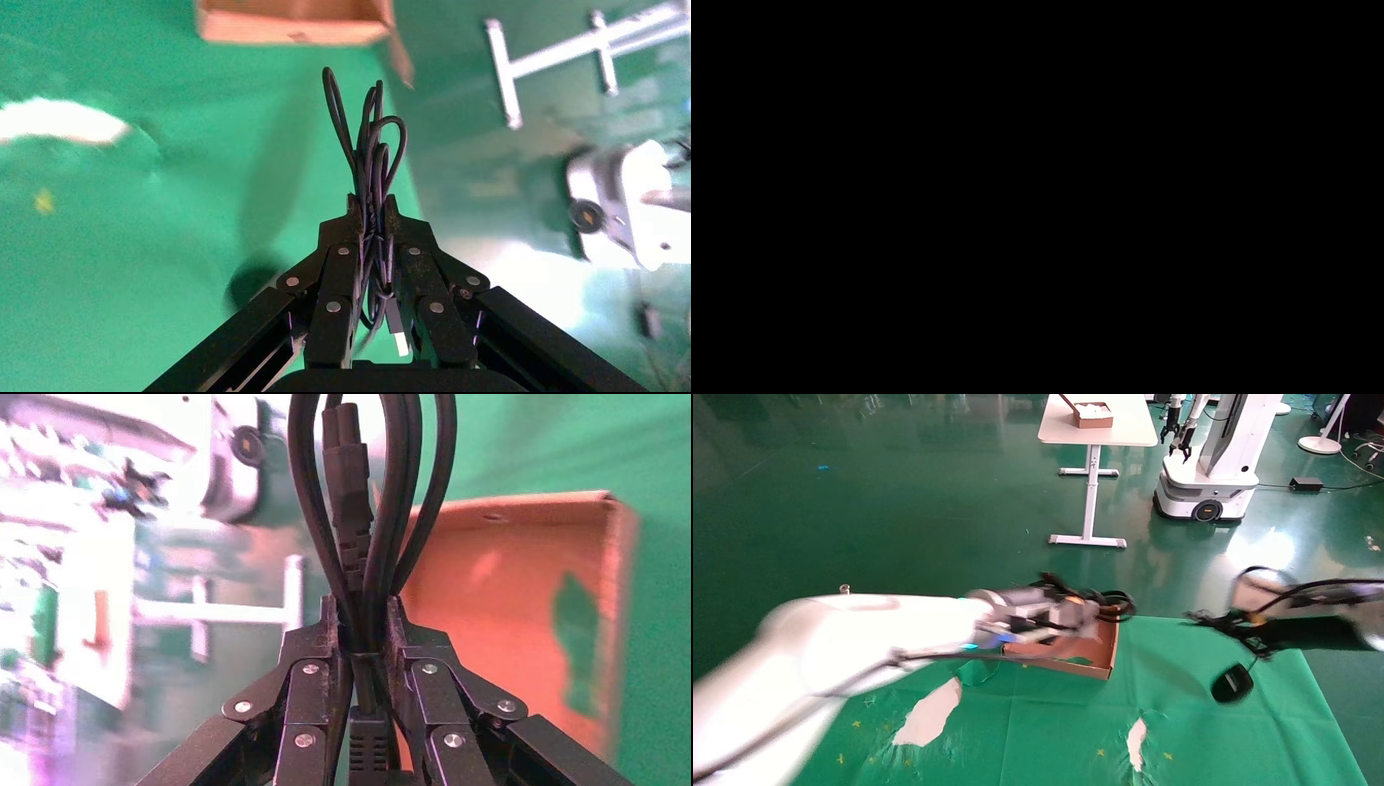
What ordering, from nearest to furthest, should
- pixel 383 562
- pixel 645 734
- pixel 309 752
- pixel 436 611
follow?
1. pixel 309 752
2. pixel 383 562
3. pixel 645 734
4. pixel 436 611

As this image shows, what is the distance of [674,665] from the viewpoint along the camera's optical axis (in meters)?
0.26

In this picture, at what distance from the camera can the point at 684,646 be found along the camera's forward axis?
0.832ft

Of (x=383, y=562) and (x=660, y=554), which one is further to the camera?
(x=660, y=554)

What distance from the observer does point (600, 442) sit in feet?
0.95

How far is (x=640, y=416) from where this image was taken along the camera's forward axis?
0.904ft

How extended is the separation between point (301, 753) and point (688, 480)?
27.8 centimetres

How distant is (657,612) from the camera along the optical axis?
0.864 ft

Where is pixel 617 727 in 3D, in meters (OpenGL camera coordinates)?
(0.167, -0.085, -0.274)

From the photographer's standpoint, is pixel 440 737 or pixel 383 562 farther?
pixel 383 562

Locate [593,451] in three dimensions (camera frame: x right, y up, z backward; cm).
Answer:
(15.9, 8.9, -29.3)

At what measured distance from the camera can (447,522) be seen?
0.34 meters

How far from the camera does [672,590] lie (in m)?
0.26

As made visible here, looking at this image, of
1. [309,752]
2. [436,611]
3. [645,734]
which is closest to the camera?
[309,752]

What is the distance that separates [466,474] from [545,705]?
0.18 meters

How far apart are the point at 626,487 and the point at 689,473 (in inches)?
1.23

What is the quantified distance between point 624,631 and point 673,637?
0.03 metres

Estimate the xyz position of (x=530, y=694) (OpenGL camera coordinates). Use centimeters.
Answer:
(12.8, -7.3, -31.0)

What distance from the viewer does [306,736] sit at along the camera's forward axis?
95 millimetres

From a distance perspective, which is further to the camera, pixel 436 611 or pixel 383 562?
pixel 436 611

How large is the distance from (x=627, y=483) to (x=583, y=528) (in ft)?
0.11

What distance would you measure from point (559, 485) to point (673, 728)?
0.538 ft

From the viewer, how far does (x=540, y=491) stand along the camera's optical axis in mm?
316
